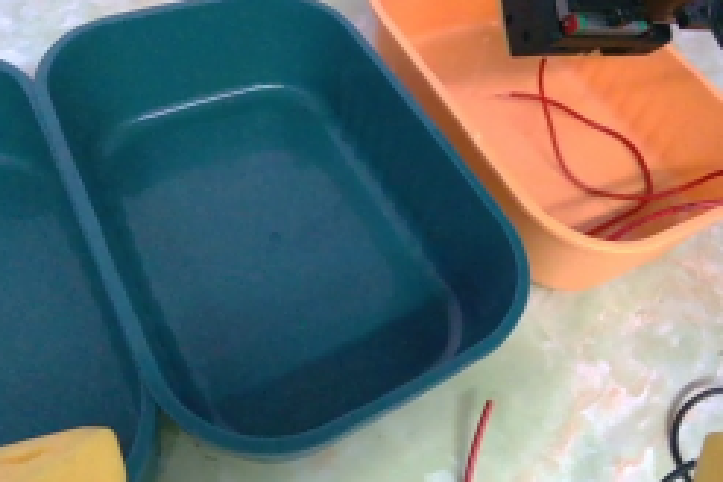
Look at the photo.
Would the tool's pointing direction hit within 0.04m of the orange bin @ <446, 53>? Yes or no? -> Yes
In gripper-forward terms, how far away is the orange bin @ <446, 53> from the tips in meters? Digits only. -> 0.36
